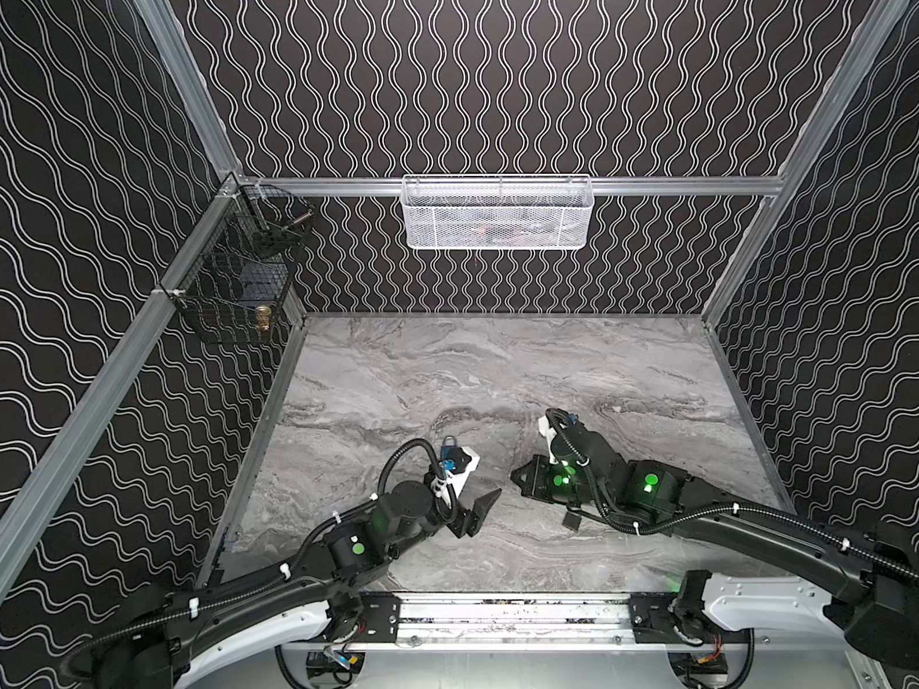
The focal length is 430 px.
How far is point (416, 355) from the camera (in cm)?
113.4
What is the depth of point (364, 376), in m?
1.094
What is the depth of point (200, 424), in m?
0.844
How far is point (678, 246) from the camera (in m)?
1.088
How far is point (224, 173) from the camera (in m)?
0.896
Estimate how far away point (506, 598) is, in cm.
79.0
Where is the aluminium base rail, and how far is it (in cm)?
(522, 622), 76.9 cm
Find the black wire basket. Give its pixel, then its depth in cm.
(247, 252), 101.2 cm
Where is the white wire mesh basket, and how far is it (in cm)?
(468, 205), 60.5 cm
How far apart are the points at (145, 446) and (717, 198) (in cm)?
123.2
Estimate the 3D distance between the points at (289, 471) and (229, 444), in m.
0.142
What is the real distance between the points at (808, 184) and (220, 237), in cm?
119.2
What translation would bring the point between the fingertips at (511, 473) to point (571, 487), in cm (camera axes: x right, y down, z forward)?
7.6, -1.4, -13.0
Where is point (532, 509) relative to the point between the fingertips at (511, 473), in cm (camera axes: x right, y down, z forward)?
5.2, 10.8, 13.6
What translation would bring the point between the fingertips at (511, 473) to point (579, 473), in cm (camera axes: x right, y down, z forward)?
7.5, -4.8, -18.8
